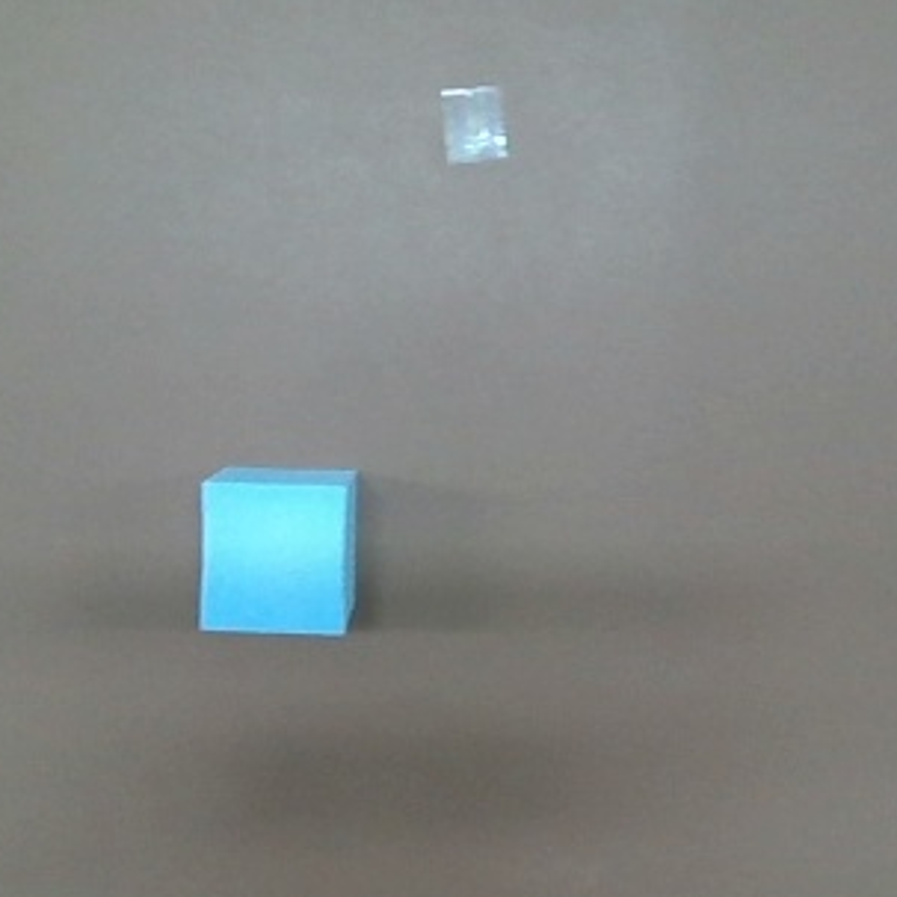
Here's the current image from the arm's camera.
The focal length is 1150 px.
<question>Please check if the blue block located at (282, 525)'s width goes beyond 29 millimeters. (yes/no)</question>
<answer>Yes.</answer>
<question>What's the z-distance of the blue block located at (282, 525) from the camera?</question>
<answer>45.7 centimeters.</answer>
